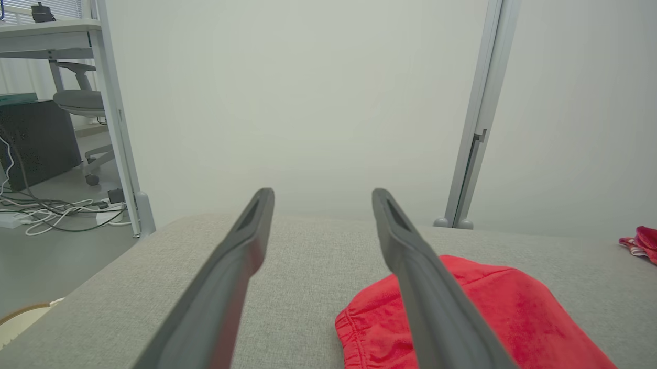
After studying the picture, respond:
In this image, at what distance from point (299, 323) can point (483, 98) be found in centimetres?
64.6

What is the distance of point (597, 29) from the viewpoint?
0.52 metres

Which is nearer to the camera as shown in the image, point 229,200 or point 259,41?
point 259,41

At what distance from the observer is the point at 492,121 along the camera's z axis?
2.055ft

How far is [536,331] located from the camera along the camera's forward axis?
0.18 metres

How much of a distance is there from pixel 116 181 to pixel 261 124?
50.64 inches

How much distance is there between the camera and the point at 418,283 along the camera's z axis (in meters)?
0.07

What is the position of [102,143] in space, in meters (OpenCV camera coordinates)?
(-1.860, -0.341, 2.070)

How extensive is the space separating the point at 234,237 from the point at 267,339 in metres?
0.21

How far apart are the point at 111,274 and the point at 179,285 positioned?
118mm

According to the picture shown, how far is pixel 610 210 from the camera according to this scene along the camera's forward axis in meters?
0.66

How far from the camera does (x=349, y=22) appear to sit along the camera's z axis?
586mm

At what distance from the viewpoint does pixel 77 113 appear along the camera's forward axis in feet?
4.41

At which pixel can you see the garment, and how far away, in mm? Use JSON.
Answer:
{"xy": [499, 316], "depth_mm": 194}

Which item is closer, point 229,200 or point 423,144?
point 423,144

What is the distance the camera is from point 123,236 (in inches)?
39.49

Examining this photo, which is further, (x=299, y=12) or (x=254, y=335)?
(x=299, y=12)

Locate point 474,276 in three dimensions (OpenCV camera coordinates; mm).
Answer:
(128, 81, 224)
